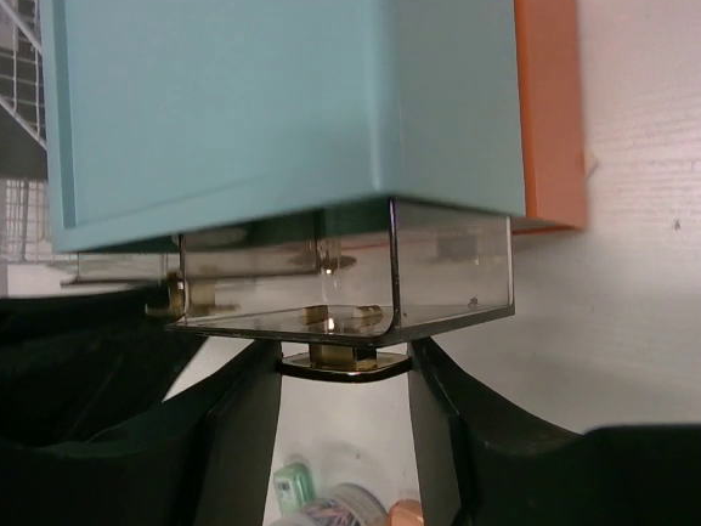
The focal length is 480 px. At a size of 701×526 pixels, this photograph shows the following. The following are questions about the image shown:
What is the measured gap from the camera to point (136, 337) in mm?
188

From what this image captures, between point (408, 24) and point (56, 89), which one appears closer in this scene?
point (408, 24)

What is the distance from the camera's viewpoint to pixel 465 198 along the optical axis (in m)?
0.108

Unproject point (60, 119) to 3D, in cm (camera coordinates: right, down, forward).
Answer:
(-10.9, -5.4, 18.3)

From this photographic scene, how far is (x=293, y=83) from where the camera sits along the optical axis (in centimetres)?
10.3

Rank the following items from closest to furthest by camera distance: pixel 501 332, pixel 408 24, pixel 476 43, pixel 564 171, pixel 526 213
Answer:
pixel 408 24, pixel 476 43, pixel 526 213, pixel 564 171, pixel 501 332

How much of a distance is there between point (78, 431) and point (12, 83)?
255 mm

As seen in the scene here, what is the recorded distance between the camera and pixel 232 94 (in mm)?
117

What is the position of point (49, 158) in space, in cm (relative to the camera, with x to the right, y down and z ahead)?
(-11.7, -4.0, 18.9)

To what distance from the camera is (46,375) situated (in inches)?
6.75

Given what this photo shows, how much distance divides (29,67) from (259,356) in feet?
1.048

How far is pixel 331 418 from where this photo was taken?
11.63 inches

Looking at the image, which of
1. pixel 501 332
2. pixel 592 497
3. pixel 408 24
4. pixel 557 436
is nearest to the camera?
pixel 592 497

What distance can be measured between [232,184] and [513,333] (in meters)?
0.156

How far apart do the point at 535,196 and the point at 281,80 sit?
81 mm

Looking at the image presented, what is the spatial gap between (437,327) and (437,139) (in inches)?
1.73

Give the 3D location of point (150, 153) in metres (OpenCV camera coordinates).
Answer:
(-0.059, -0.032, 0.144)

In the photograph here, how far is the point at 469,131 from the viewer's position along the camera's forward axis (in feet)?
0.366

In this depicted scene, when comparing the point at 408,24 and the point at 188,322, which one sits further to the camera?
the point at 188,322

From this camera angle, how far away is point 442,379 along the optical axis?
0.099 m

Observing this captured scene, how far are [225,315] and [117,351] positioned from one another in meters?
0.062

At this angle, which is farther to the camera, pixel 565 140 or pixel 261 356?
pixel 565 140

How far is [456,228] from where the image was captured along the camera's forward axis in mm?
121
